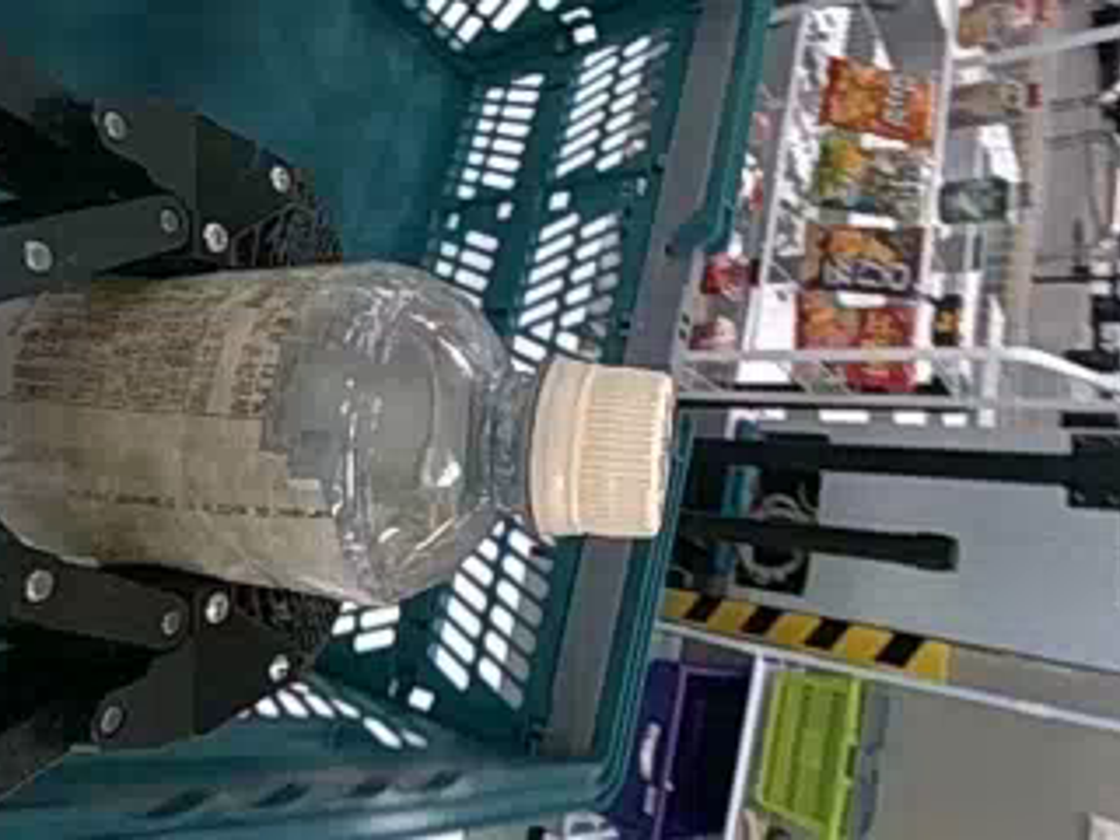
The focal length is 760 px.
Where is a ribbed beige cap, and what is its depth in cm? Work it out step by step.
Pixel: (607, 407)
Edge pixels: (593, 534), (608, 370)
Span in the image = √((608 - 593)² + (534 - 370)²) = 165 px
True span ≈ 3.1 cm
Depth = focal length · true span / span in the image = 760 · 3.1 / 165 = 14.3 cm
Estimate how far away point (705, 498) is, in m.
2.296
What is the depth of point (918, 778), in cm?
176.9
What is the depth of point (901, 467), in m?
1.265
